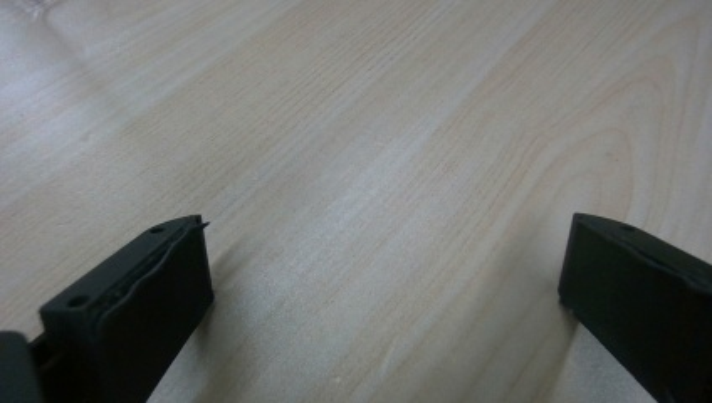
With the surface at (360, 361) set to zero depth, the surface at (309, 168) sits at 26 mm.
In this image, the depth of the surface at (121, 99) is roughly 131 mm.
The distance from the surface at (360, 361) to the surface at (309, 168) is 60 mm.
In camera coordinates, the surface at (675, 133) has a depth of 127 mm.
In this image, the depth of the surface at (358, 329) is roughly 97 mm.
Of the surface at (669, 62) and the surface at (240, 355), the camera is closer to the surface at (240, 355).
In the real scene, the surface at (669, 62) and the surface at (240, 355) are separated by 186 mm, point to point.
